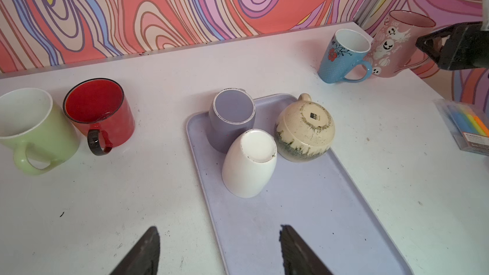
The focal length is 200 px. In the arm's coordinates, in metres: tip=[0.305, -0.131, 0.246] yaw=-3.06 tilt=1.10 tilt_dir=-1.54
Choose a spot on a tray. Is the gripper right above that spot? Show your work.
Tray: at (317, 228)
Going straight down, the gripper lands at: (201, 267)
Error right in the image ≈ 0.189 m
Error up in the image ≈ 0.050 m
Image right, in the arm's axes = (cos(yaw), sin(yaw)) = (cos(-3.06), sin(-3.06)) = (-0.997, -0.082)
Image up, in the arm's axes = (-sin(yaw), cos(yaw)) = (0.082, -0.997)
Move = error right × image right + error up × image up = 0.189 × (-0.997, -0.082) + 0.050 × (0.082, -0.997) = (-0.184, -0.065) m
Goal = tip + move = (0.305, -0.131) + (-0.184, -0.065) = (0.121, -0.196) m
Length of the move = √((-0.184)² + (-0.065)²) = 0.195 m
Lined up (within 0.02 m)? 0.195 ≥ 0.02, so no
